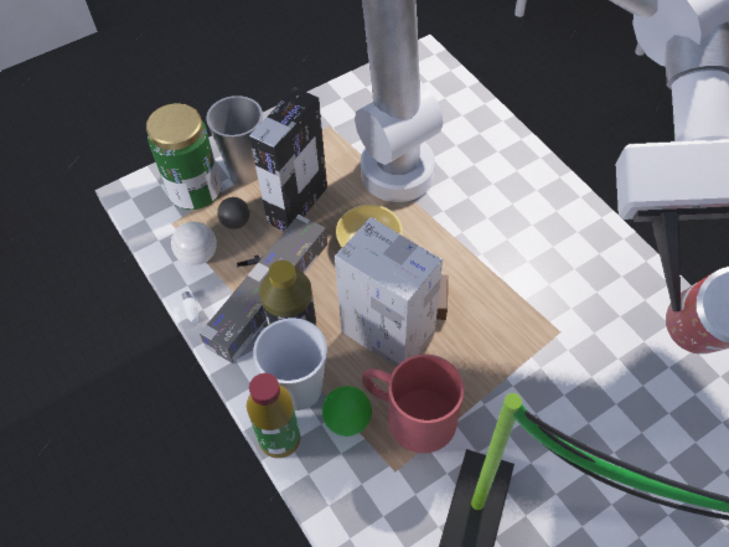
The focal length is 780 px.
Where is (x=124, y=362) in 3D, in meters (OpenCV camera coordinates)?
(-0.544, 0.203, 1.779)

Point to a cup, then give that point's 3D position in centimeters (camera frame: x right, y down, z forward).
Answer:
(236, 122), at (-17.5, -20.6, 108.2)

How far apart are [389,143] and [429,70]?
30.0cm

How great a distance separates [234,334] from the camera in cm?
92.9

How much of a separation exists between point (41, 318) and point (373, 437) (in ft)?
4.027

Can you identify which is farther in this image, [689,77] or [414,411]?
[414,411]

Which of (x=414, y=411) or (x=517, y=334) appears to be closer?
(x=414, y=411)

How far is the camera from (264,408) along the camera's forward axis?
78.8cm

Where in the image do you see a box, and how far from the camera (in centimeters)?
(246,299), 95.5 centimeters

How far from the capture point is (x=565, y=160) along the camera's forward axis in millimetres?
2085

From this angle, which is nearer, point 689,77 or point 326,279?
point 689,77

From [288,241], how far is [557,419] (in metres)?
0.398

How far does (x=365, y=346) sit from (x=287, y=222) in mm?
202

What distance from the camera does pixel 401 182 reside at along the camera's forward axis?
1.056 metres

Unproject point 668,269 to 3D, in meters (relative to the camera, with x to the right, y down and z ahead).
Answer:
(0.278, -0.003, 0.708)

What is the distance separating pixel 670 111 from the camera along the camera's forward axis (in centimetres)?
217.8

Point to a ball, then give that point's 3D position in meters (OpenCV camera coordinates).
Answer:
(346,411), at (-0.020, 0.151, 0.855)

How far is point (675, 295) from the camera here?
0.703 meters

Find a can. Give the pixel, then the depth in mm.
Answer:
(723, 311), 644 mm

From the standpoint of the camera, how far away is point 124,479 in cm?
162.9

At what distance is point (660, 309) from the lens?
38.61 inches
